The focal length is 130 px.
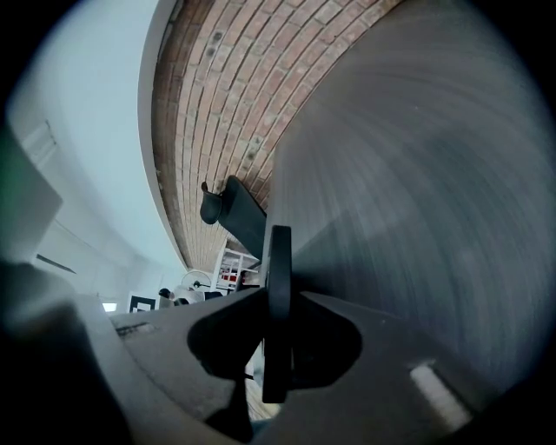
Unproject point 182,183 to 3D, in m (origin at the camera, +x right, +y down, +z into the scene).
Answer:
(-0.706, -0.281, 0.818)

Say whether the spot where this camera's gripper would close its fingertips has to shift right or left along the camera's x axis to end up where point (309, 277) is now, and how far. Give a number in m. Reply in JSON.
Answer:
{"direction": "right", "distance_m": 0.044}

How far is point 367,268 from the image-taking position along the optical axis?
9.2 cm

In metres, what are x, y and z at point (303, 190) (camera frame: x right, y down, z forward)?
(0.043, -0.056, 0.228)

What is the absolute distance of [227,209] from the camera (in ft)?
2.824

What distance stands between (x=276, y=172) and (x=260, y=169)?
35.5 cm

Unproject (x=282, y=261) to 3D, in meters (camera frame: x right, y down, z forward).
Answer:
(0.003, 0.030, 0.098)

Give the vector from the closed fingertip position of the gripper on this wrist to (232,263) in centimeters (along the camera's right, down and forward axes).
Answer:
(-57.9, 47.1, 144.7)

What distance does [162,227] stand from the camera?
1104 mm

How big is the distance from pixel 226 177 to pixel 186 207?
0.585 meters

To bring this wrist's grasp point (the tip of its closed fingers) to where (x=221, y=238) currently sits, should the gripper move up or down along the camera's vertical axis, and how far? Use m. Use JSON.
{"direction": "down", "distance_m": 0.147}

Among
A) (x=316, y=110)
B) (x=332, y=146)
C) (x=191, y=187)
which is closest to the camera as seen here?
(x=332, y=146)

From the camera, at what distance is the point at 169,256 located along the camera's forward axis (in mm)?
2052

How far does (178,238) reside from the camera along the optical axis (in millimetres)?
1629

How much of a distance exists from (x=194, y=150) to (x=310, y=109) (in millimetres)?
647

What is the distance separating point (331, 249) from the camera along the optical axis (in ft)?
0.438

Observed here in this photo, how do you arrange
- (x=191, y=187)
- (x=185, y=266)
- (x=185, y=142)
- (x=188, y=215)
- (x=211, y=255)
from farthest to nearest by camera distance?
(x=185, y=266)
(x=211, y=255)
(x=188, y=215)
(x=191, y=187)
(x=185, y=142)

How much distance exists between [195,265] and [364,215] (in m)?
3.768

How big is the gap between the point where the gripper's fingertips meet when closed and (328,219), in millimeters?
98

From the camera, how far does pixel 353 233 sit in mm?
116

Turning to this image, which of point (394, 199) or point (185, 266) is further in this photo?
point (185, 266)

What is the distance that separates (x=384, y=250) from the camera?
0.084m

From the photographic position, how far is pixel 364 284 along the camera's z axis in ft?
0.292

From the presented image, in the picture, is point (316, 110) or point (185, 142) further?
point (185, 142)

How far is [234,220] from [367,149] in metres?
0.862

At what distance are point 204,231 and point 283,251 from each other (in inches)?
61.02

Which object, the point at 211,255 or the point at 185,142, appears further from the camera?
the point at 211,255
